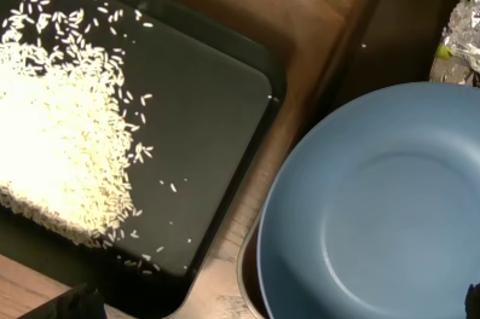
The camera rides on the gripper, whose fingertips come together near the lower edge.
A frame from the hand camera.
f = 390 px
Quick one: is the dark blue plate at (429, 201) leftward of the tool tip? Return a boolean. false
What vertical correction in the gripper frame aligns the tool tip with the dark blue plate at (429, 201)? down 7.2 cm
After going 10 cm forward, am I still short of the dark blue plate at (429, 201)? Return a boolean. true
